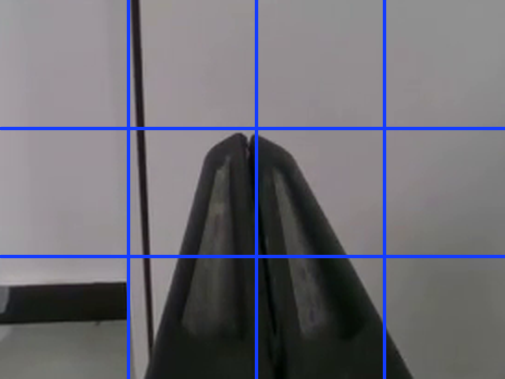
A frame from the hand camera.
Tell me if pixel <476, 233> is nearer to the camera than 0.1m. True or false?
false
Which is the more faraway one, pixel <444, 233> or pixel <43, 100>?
pixel <43, 100>
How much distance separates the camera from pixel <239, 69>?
0.250m
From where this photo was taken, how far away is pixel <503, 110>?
0.283m
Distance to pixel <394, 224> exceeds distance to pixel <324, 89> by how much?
0.061m
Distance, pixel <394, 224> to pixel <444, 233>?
0.030m
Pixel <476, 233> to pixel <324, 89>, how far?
0.133m
